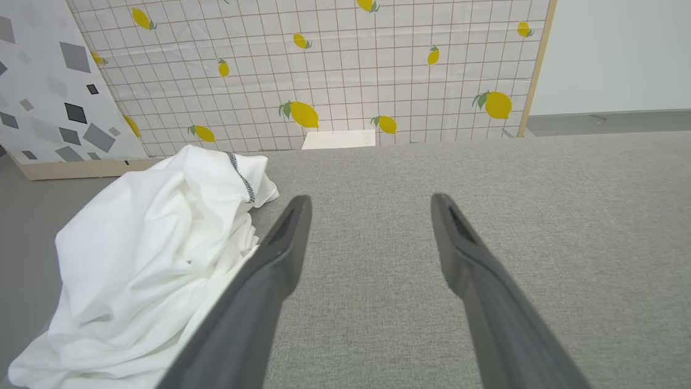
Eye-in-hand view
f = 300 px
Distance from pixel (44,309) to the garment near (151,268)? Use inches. 32.7 inches
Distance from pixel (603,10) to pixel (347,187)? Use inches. 43.1 inches
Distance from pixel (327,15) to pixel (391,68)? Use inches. 8.5 inches
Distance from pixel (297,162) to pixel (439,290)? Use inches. 10.3 inches
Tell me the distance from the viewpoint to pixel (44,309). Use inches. 29.0 inches
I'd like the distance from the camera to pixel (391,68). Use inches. 32.4 inches
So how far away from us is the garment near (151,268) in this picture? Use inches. 8.3 inches
